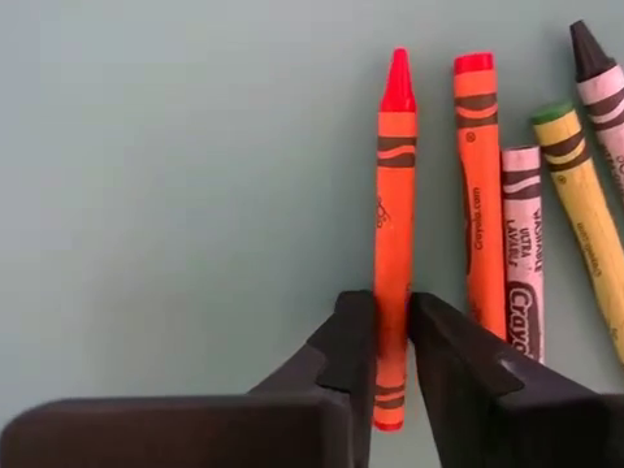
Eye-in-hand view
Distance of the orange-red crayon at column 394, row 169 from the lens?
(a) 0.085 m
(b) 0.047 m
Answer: (a)
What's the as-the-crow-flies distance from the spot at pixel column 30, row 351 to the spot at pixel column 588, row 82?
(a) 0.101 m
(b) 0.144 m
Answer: (b)
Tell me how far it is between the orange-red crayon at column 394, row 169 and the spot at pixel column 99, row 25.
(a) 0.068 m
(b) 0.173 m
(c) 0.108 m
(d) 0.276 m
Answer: (a)
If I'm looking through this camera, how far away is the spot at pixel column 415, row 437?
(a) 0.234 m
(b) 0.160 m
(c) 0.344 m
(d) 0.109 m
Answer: (d)
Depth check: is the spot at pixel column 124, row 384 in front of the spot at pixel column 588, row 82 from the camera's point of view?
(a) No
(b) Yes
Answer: (a)
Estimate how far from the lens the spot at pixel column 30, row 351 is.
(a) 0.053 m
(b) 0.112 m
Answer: (b)
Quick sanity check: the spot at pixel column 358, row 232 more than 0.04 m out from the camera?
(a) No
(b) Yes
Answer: (b)
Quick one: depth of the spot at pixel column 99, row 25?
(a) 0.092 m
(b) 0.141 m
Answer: (a)
